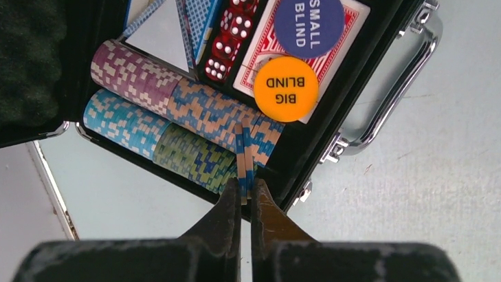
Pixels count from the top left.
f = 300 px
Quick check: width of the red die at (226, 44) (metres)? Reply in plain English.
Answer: The true width of the red die at (226, 44) is 0.019 m.
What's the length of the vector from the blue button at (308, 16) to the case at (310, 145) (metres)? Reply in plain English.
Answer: From the blue button at (308, 16) to the case at (310, 145) it is 0.090 m.
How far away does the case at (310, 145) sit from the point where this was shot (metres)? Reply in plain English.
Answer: The case at (310, 145) lies at roughly 0.222 m from the camera.
